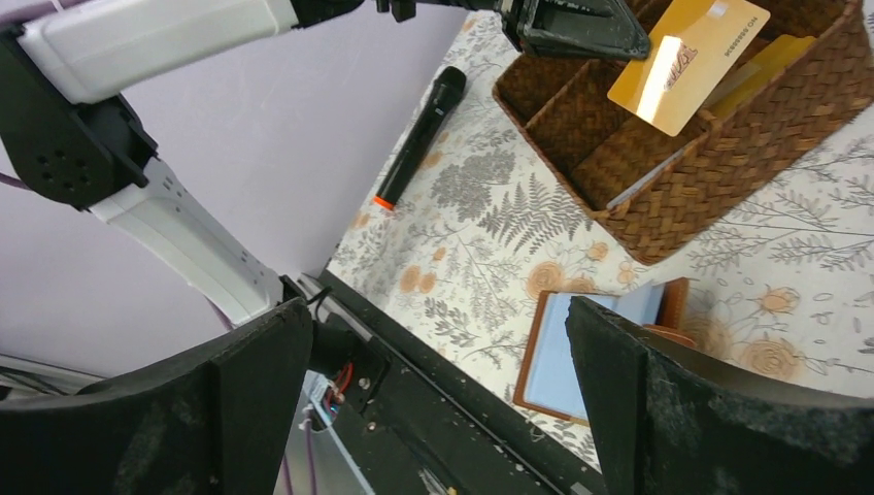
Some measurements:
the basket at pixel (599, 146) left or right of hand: right
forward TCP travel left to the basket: 28.1 centimeters
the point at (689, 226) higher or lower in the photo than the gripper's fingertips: higher
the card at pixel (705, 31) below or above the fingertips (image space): above
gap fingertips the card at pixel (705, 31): 26.0 centimeters
